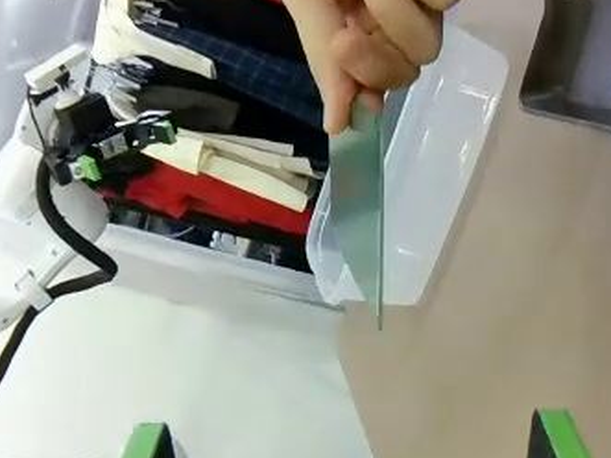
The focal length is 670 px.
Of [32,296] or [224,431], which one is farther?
[224,431]

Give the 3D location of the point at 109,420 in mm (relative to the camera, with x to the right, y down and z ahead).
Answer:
(-608, 584, 1943)

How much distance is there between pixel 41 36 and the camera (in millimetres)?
5027

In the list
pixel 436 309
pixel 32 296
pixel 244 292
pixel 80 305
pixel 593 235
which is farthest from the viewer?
pixel 244 292

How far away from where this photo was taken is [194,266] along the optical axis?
7.083 ft

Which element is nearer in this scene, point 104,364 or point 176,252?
point 104,364

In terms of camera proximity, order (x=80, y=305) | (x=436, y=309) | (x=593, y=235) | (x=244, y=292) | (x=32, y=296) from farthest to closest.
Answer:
(x=244, y=292) > (x=80, y=305) > (x=32, y=296) > (x=436, y=309) > (x=593, y=235)

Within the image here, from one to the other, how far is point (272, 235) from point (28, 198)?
144.6 centimetres

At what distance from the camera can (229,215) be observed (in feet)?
7.18

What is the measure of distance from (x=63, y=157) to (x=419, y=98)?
40.7cm

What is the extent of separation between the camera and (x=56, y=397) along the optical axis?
1.91 meters

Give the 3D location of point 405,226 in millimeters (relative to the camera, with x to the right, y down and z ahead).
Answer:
(100, -3, 665)

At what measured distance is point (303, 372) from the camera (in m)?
2.01

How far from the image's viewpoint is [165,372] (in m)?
1.94

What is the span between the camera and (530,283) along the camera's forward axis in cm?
52.1

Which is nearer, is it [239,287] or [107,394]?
[107,394]

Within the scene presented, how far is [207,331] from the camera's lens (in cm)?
193.8

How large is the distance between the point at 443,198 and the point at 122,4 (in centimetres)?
140.5

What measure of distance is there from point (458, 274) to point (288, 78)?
1209 millimetres

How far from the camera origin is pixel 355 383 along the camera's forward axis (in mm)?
841

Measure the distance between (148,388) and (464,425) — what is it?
5.051ft

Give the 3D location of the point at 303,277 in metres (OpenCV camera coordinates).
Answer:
(-0.007, 0.169, 2.311)

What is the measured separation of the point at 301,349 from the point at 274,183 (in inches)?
19.99
